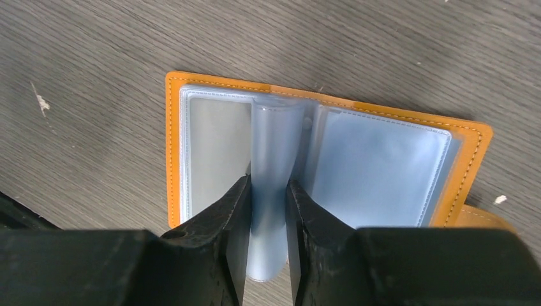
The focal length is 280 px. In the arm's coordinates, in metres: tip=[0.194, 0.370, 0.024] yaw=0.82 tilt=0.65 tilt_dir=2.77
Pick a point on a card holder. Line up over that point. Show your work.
Card holder: at (384, 162)
Going straight down, the gripper lands at: (266, 185)
Gap right in the image ≈ 0.059 m
Gap up in the image ≈ 0.016 m
Image right, in the arm's axes = (cos(yaw), sin(yaw)) = (cos(0.82), sin(0.82)) = (0.682, 0.731)
Image up, in the arm's axes = (-sin(yaw), cos(yaw)) = (-0.731, 0.682)
Move = gap right · image right + gap up · image up = 0.059 · (0.682, 0.731) + 0.016 · (-0.731, 0.682) = (0.029, 0.054) m
New position = tip + move = (0.194, 0.370) + (0.029, 0.054) = (0.223, 0.424) m
Length of the move = √(0.029² + 0.054²) = 0.061 m
Lined up already (within 0.02 m)? 0.061 ≥ 0.02, so no
